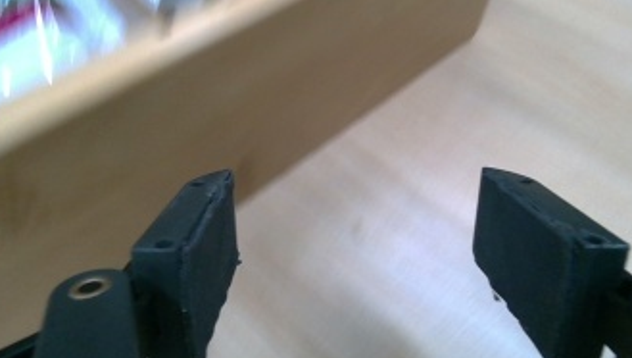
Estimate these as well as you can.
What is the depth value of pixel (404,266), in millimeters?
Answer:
Approx. 145 millimeters.
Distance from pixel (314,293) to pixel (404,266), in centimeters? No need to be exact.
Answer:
Approx. 3 centimeters.
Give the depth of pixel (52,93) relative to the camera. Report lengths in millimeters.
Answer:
Approx. 85 millimeters.
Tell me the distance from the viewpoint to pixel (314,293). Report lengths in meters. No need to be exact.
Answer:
Approx. 0.14 meters.
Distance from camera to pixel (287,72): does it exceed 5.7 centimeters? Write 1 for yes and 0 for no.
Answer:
1
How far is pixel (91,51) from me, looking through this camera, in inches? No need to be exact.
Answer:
Approx. 5 inches.
